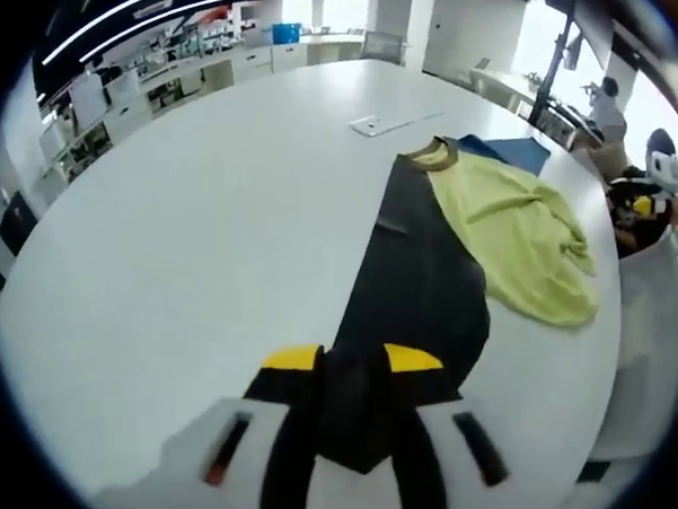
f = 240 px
Operator: What's the z-distance of the white sheet near column 378, row 124 from the camera? Give it in m. Return JSON.
Robot: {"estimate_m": 0.396}
Operator: How much extra distance from the camera does pixel column 407, row 115 have compared with the black cloth strip near column 414, row 265? Give it in m. Return JSON.
Robot: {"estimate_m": 0.215}
Operator: depth of pixel column 192, row 213 relative to pixel column 522, row 281, how much more
Give it in m. Return JSON.
Robot: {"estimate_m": 0.050}
Operator: How far does pixel column 192, row 213 sit from pixel column 522, row 281? Give it in m. Return JSON.
Robot: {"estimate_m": 0.407}
Operator: How far from pixel column 229, row 257 is the black cloth strip near column 414, row 265? Give it in m. Return JSON.
Robot: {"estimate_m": 0.185}
